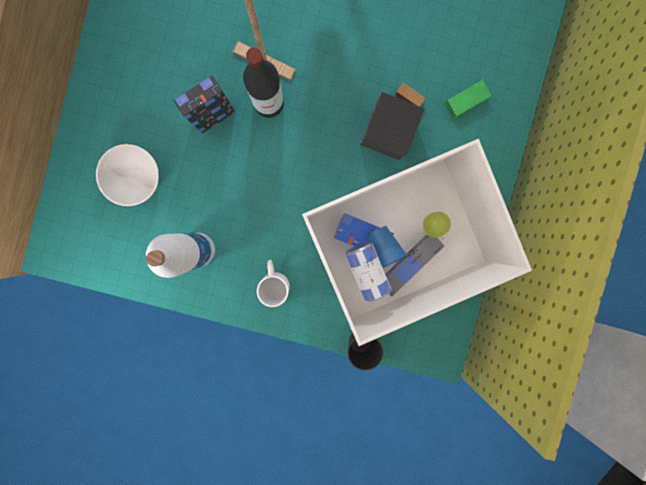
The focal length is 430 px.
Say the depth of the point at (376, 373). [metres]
approx. 2.060 metres
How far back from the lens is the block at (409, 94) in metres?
approx. 1.071 metres
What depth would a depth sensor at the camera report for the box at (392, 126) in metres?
approx. 1.003 metres
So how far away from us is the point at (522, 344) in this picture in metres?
approx. 0.991 metres
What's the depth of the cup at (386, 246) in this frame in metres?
approx. 0.966 metres
